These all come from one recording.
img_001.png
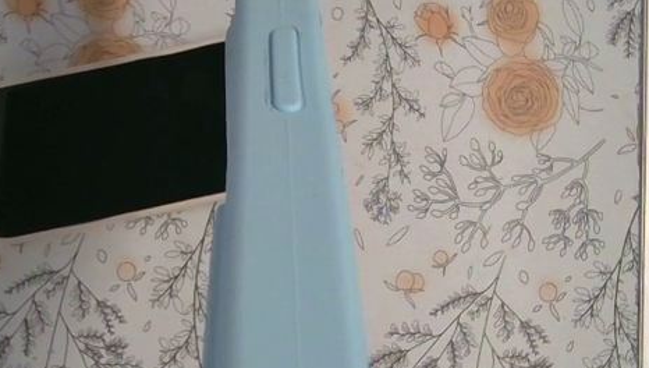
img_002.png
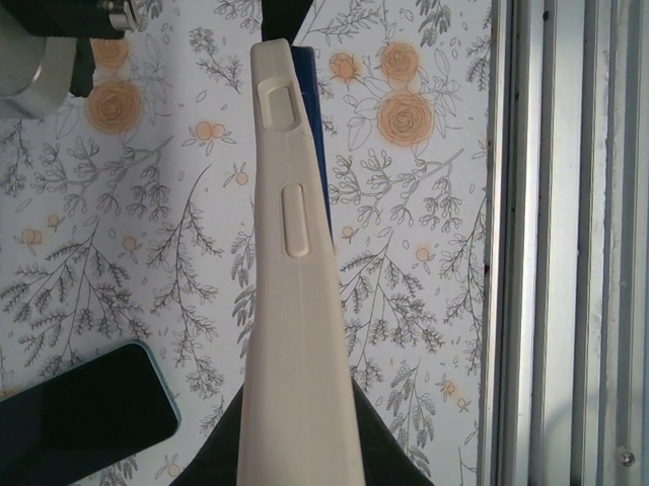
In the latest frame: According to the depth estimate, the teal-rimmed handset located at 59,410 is 28cm from the camera.
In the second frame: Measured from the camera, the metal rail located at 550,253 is 32cm away.
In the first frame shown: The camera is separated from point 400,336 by 29cm.
